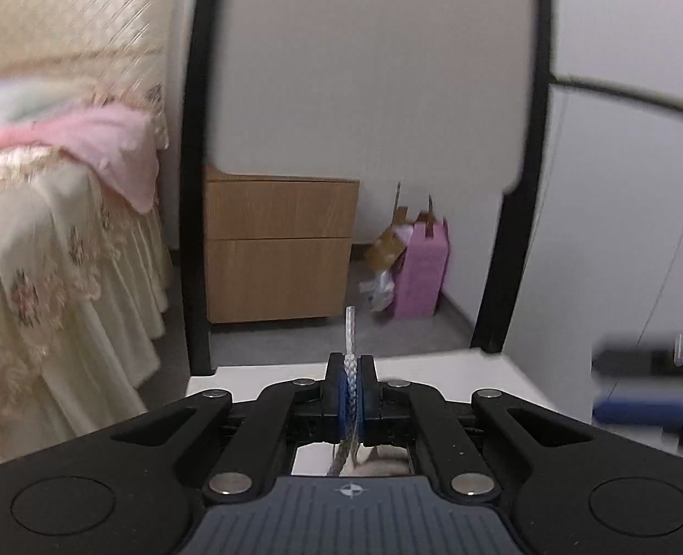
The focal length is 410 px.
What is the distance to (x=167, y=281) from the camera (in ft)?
3.353

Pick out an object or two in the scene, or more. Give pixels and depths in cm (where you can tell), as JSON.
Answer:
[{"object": "chair", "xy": [357, 64], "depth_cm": 31.1}, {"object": "lace", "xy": [350, 371]}, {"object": "wooden cabinet", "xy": [280, 251], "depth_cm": 101.0}, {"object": "bed", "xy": [27, 229], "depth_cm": 32.7}, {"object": "pink box", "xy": [425, 267], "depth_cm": 118.6}]

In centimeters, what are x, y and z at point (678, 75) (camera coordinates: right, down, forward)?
(55.5, -32.9, 44.1)

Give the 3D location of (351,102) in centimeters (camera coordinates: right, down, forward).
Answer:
(0.8, -14.6, 32.3)

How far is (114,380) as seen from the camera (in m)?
0.477

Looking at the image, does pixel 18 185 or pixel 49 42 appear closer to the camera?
pixel 18 185

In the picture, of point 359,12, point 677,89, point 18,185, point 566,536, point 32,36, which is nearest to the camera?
point 566,536

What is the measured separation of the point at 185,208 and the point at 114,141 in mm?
490

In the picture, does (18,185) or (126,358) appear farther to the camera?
(126,358)

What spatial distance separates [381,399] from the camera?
105mm

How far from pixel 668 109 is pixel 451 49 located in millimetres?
479

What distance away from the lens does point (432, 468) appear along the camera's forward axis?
6.6cm

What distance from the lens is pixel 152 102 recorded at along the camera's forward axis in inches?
39.73

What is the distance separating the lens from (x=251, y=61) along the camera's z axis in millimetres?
292

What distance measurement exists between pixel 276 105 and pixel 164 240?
2.728ft

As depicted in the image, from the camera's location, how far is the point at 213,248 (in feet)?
3.139

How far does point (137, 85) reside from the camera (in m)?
0.965

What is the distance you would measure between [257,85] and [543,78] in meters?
0.278
